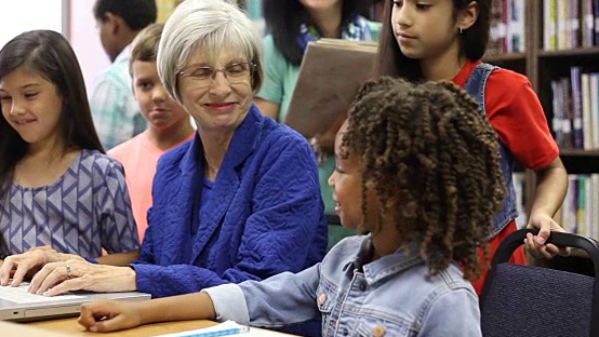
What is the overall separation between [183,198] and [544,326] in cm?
73

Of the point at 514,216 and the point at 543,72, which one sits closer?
the point at 514,216

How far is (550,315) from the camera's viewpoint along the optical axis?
141 centimetres

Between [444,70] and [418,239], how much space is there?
0.57 meters

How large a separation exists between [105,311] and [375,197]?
394 mm

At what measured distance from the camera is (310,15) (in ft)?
8.37

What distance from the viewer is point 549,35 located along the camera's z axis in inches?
136

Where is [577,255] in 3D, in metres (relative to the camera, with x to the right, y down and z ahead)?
(1.00, 0.31, 3.37)

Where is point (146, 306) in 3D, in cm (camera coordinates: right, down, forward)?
(-21, 19, 130)

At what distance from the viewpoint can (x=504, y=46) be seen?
3.61m

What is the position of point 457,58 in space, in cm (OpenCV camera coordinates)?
(30, -21, 175)

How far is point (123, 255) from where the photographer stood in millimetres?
1952

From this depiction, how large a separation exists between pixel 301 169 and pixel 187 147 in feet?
1.00

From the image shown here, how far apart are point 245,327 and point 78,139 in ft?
3.24

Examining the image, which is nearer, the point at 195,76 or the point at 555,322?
the point at 555,322

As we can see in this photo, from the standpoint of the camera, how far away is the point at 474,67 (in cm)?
172

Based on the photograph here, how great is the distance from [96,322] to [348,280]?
35 cm

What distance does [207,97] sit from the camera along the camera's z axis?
1803 mm

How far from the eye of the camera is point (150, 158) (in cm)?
234

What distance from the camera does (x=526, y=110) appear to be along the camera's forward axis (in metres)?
1.67

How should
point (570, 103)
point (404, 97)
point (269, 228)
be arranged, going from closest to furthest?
point (404, 97)
point (269, 228)
point (570, 103)

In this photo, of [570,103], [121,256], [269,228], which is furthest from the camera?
[570,103]
